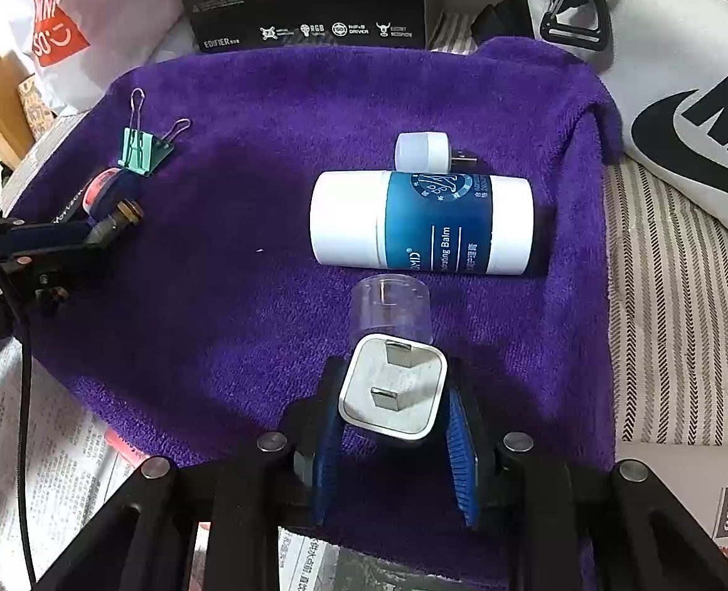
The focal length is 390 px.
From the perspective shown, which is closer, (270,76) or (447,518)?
(447,518)

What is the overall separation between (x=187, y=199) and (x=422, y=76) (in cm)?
14.0

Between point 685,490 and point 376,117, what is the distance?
8.85 inches

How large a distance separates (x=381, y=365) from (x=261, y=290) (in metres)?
0.071

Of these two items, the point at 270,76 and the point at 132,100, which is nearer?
the point at 270,76

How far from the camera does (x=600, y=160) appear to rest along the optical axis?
12.5 cm

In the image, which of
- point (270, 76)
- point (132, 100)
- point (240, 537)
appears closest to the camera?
point (240, 537)

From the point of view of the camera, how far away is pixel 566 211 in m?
0.126

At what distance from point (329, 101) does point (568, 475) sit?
21.0 centimetres

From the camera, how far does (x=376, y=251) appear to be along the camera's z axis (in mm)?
128

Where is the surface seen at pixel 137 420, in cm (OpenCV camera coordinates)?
(-7.1, 3.9, 10.1)

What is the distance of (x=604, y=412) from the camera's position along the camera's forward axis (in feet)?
0.279

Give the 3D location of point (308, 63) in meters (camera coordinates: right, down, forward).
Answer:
(-0.034, -0.132, 0.192)

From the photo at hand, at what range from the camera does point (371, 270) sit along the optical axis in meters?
0.150

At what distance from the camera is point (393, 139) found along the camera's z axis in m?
0.183

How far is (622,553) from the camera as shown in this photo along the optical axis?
4.7 centimetres

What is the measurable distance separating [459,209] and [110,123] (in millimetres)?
269

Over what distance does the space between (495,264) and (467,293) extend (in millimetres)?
20

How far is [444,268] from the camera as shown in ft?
0.427

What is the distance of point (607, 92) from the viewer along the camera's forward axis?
0.428 feet

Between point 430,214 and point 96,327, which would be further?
point 96,327

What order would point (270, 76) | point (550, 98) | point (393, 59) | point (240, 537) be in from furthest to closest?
point (270, 76)
point (393, 59)
point (550, 98)
point (240, 537)

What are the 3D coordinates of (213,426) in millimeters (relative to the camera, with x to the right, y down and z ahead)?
(-56, 49, 130)
